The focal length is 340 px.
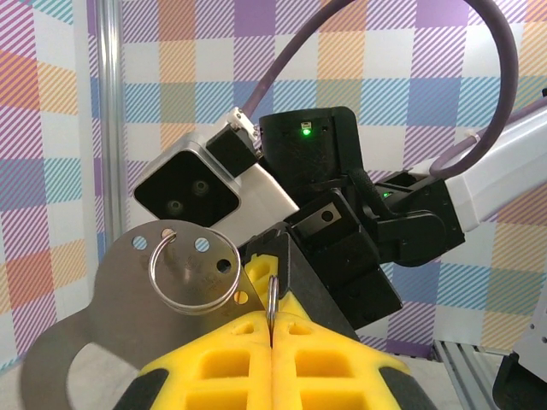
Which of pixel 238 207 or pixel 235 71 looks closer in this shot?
pixel 238 207

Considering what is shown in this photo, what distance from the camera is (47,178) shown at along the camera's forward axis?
0.645 metres

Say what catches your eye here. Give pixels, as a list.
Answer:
- silver plate [85, 342]

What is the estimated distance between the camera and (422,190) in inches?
9.64

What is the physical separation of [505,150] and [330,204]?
0.566 feet

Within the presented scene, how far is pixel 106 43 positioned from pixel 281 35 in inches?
15.42

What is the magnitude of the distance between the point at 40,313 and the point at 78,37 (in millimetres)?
566

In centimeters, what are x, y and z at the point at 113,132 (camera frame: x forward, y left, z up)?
(77.1, 35.9, 16.9)

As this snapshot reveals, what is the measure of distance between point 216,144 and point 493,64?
65.1 centimetres

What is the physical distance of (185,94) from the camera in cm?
74.4

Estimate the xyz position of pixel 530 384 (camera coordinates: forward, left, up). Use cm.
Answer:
(34.1, -26.8, -18.3)

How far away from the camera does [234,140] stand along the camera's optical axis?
0.155 m

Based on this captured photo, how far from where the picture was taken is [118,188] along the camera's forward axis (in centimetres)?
79.5

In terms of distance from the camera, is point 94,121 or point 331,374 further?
point 94,121

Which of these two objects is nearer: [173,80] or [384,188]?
[384,188]

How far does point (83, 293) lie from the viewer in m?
0.749

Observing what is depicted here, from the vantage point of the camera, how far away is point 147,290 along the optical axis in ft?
0.345

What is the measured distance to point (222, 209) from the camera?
16.4cm
